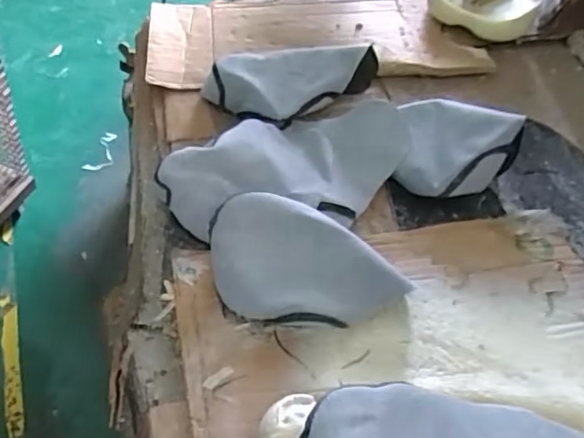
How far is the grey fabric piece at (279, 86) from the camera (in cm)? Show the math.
Endpoints: (201, 92), (377, 76)
Physical size ≈ 29.5 cm
Apparent size = √((377 - 201)² + (92 - 76)²) = 177 px
Focal length ≈ 600 px
Depth = focal length · physical size / apparent size = 600 · 29.5 / 177 = 100.0 cm
